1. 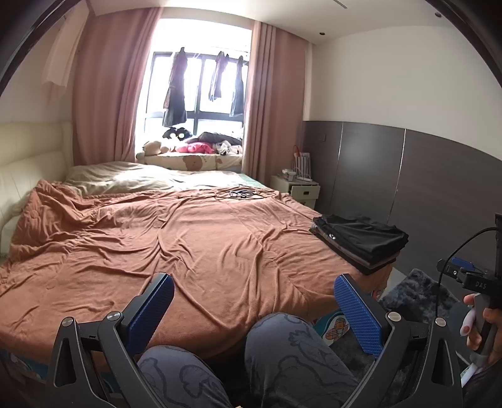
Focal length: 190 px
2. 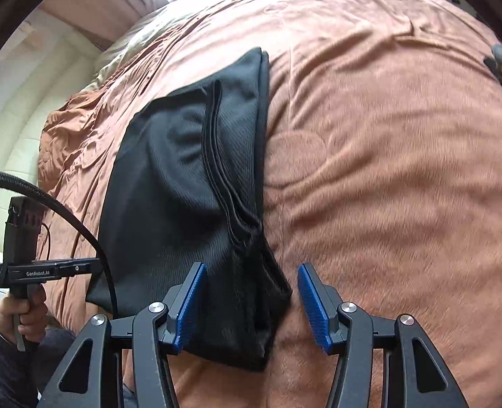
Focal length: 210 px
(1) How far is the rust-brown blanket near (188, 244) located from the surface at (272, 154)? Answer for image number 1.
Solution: 1.66m.
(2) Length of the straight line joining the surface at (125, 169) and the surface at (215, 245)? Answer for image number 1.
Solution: 1.22m.
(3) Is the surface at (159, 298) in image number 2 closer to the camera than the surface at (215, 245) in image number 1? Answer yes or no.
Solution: Yes.
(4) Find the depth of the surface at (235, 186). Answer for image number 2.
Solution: 0.13m.
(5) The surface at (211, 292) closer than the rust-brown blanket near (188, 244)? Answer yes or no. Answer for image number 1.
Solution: Yes.
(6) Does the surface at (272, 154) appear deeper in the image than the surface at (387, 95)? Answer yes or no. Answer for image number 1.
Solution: Yes.
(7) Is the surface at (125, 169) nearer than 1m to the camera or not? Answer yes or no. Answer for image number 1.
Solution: No.
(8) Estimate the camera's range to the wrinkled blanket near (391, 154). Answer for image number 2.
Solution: 0.11m.
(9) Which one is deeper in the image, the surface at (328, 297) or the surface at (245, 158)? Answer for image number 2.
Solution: The surface at (245, 158).
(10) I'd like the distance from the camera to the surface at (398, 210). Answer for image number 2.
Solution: 0.10m.
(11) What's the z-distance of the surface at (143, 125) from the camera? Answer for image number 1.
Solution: 1.59m.
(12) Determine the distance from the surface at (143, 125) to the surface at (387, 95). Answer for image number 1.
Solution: 2.35m.
